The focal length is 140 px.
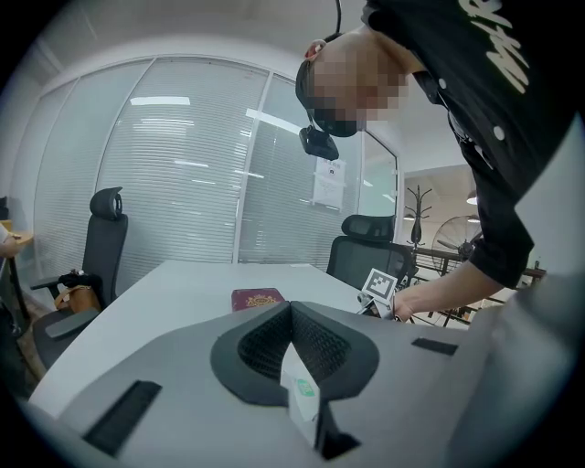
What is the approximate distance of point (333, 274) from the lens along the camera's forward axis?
82.4 centimetres

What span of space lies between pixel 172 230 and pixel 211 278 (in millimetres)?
439

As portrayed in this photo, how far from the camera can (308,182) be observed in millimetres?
1002

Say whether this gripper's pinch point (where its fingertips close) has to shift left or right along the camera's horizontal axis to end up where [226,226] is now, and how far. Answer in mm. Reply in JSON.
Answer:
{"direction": "left", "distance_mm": 397}

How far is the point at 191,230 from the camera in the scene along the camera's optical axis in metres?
0.734

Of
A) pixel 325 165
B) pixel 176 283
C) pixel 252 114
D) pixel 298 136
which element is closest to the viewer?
pixel 176 283

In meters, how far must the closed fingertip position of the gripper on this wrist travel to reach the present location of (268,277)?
0.594

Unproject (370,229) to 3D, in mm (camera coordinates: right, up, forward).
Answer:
(439, 20, 675)

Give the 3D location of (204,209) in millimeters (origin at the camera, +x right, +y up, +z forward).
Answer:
(-507, 143, 750)

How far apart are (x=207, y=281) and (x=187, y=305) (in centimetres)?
17.3

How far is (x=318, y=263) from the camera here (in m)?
1.147

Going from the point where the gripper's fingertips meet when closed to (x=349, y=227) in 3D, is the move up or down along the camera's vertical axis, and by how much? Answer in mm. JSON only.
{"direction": "up", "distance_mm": 92}

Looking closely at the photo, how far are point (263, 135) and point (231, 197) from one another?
48.2 cm

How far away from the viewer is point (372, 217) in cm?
71.2

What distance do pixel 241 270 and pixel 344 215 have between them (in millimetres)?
971

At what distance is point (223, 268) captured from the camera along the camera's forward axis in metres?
0.680

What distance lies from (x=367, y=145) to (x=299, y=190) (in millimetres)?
1074

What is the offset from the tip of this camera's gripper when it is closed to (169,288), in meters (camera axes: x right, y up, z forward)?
(-0.440, -0.146, 0.279)

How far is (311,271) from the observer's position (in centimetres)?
84.8

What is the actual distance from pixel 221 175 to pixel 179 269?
0.576m

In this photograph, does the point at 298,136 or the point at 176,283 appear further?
the point at 298,136

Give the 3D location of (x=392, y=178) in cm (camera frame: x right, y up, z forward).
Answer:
(141.3, 74.8, 154.4)

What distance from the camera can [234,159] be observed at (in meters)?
0.773

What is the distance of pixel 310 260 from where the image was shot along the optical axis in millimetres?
1105

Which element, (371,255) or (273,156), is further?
(273,156)

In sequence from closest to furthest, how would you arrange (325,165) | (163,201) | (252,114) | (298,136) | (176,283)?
1. (176,283)
2. (163,201)
3. (252,114)
4. (298,136)
5. (325,165)

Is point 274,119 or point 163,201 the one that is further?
point 274,119
